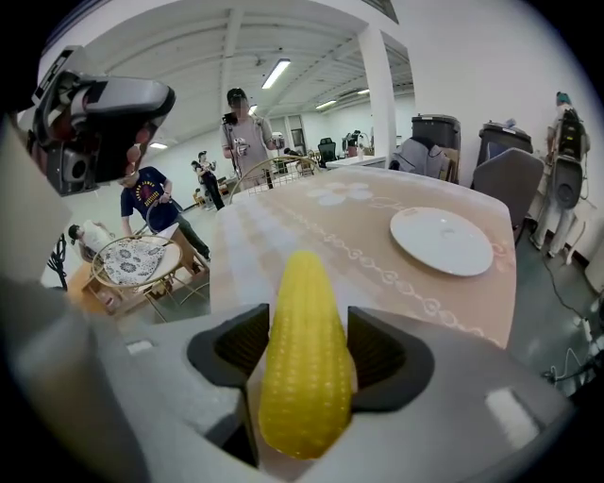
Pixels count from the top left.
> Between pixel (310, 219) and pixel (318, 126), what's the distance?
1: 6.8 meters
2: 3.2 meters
1
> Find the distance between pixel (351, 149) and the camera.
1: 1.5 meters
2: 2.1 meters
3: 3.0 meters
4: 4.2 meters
4
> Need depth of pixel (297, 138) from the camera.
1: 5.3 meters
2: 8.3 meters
1
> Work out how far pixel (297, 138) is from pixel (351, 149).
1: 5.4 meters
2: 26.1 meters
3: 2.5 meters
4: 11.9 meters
3
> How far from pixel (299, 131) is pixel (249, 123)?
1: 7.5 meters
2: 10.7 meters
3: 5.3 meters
3
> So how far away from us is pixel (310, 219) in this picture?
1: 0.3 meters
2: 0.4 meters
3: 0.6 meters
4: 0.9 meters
1
